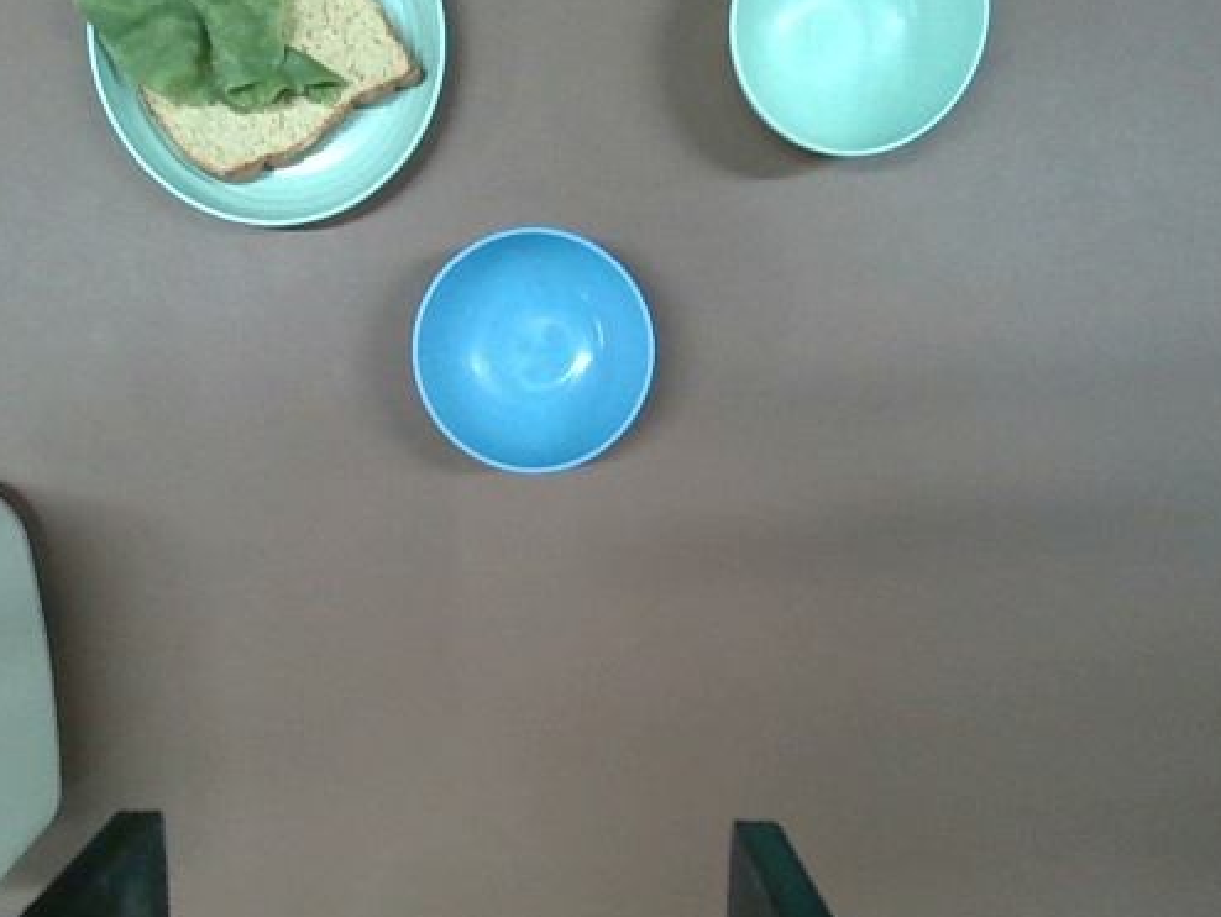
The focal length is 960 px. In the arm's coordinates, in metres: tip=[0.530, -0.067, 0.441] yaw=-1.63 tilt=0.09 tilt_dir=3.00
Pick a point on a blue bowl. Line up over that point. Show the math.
Blue bowl: pixel (532, 327)
Where the gripper would land: (498, 482)
Error right in the image ~ 0.022 m
Error up in the image ~ 0.095 m
Image right, in the arm's axes = (cos(yaw), sin(yaw)) = (cos(-1.63), sin(-1.63)) = (-0.059, -0.998)
Image up, in the arm's axes = (-sin(yaw), cos(yaw)) = (0.998, -0.059)
Move = error right * image right + error up * image up = 0.022 * (-0.059, -0.998) + 0.095 * (0.998, -0.059) = (0.094, -0.028) m
Goal = tip + move = (0.530, -0.067) + (0.094, -0.028) = (0.624, -0.095) m
Distance to move = sqrt(0.094**2 + (-0.028)**2) = 0.098 m
Already lined up (within 0.02 m)? 0.098 >= 0.02, so no
